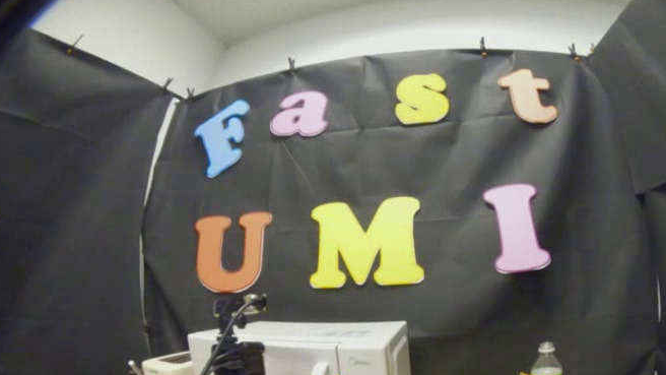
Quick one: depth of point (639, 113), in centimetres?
62 cm
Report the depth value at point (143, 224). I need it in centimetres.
112 cm
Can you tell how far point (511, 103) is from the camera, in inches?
36 in
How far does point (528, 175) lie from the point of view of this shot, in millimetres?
805 mm
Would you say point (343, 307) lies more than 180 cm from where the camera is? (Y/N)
N
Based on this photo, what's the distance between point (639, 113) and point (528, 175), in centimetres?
44 cm
